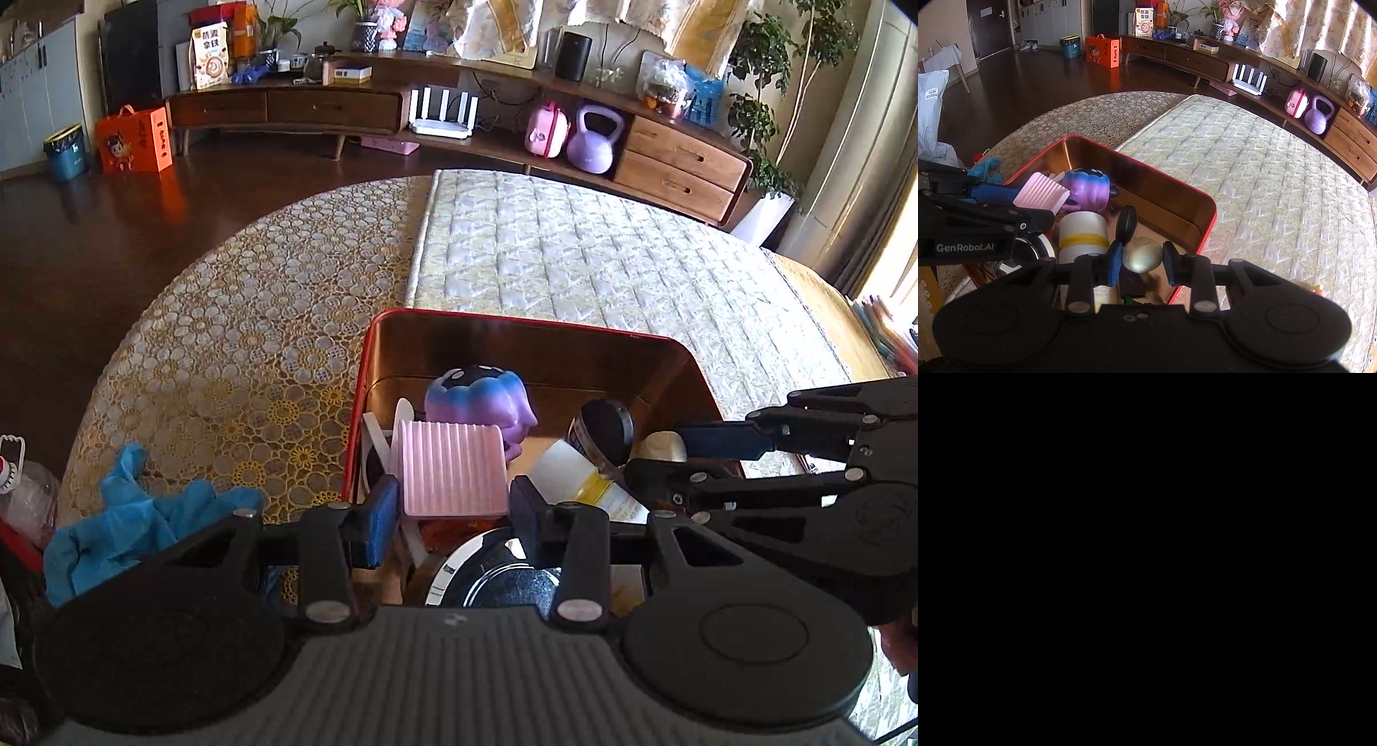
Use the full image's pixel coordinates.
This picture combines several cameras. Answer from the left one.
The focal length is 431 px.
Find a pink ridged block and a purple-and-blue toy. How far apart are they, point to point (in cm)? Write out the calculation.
Pink ridged block: at (453, 467), depth ≈ 16.0 cm
Purple-and-blue toy: at (478, 395), depth ≈ 19.0 cm
Difference across the image ≈ 2.8 cm
Depth difference = 19.0 - 16.0 = 3.0 cm
Straight-line distance = sqrt(difference across the image^2 + depth difference^2) = sqrt(2.8^2 + 3.0^2) = 4.1 cm
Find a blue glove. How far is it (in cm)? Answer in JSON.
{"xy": [121, 515], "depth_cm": 14.1}
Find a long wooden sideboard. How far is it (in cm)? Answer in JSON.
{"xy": [322, 109], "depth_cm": 139.5}
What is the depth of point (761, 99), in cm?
112.9
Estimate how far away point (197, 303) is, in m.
0.29
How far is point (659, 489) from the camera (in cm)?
16.3
